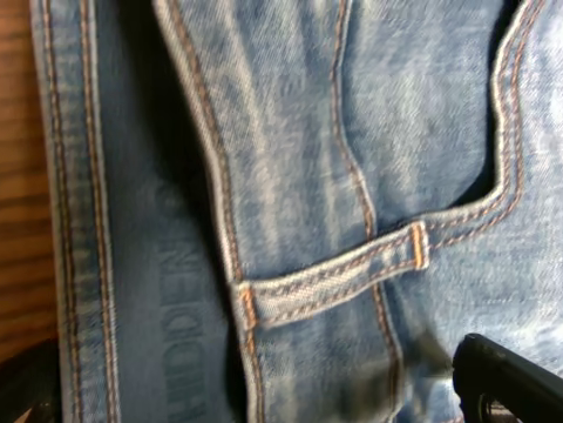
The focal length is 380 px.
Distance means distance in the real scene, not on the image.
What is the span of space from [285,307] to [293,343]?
1.0 centimetres

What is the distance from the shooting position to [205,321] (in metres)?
0.10

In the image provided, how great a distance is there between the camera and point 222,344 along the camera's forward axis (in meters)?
0.10

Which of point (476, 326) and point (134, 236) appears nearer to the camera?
point (134, 236)

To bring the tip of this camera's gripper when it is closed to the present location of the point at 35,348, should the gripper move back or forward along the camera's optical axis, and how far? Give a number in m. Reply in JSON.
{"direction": "back", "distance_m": 0.019}

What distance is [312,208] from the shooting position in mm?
101

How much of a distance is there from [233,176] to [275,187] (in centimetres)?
1.1

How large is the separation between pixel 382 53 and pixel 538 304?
0.09 m

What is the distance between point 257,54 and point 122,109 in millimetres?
36

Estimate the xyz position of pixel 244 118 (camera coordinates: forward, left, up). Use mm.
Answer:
(96, 9, 23)

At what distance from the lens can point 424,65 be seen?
11.1cm

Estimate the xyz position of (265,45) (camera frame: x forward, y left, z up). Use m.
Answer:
(0.096, 0.004, 0.042)

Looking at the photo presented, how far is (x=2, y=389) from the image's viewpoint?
0.06 meters

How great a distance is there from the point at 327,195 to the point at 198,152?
0.116 feet

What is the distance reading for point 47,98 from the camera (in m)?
0.09

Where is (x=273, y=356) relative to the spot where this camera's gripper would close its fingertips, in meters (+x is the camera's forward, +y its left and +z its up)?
(0.004, 0.000, -0.004)

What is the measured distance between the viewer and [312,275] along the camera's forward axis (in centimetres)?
10.1

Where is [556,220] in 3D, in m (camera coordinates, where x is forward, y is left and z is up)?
(0.122, -0.089, -0.003)

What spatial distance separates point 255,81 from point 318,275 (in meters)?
0.05

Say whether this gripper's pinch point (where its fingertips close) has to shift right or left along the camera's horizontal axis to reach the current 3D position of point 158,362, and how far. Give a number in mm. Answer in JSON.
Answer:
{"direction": "left", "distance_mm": 28}

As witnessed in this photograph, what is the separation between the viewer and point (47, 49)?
0.280ft

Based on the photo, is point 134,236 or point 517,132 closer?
point 134,236

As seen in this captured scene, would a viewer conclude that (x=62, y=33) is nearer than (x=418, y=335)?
Yes

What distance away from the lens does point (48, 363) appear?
76 millimetres

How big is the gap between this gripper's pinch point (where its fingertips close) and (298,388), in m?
0.01
